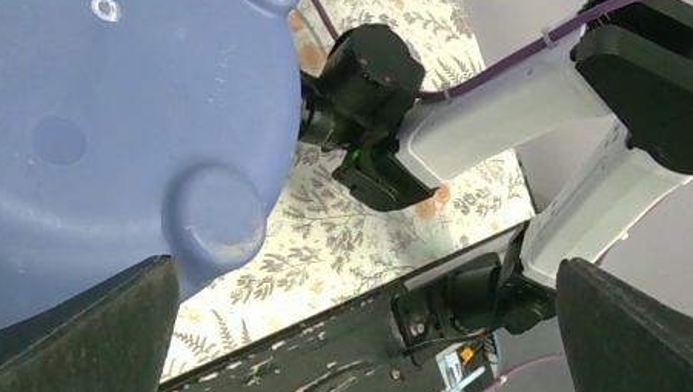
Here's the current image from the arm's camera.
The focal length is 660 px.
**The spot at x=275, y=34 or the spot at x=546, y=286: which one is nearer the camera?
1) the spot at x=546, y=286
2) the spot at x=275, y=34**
2)

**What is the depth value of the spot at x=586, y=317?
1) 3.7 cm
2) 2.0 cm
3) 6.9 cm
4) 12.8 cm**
4)

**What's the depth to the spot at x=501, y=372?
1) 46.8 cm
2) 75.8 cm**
2)

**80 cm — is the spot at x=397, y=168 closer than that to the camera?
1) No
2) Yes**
2)

